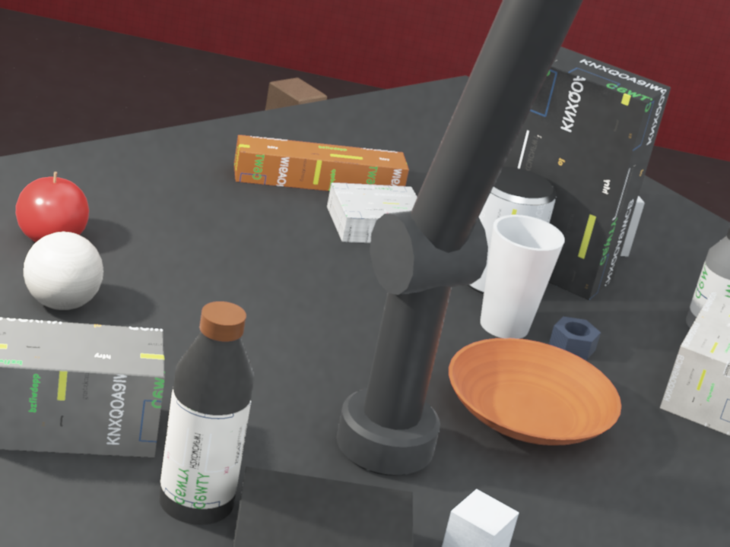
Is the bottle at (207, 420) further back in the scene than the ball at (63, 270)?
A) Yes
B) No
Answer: B
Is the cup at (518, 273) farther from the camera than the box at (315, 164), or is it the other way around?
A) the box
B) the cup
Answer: A
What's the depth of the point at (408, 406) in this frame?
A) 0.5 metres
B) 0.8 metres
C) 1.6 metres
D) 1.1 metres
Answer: D
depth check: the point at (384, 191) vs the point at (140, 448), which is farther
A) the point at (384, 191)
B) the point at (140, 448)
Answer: A
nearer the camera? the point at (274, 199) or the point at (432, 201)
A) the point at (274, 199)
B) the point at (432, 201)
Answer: B
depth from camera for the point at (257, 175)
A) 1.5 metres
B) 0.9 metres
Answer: A
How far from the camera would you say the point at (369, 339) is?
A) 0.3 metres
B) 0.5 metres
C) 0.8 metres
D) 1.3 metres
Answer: D
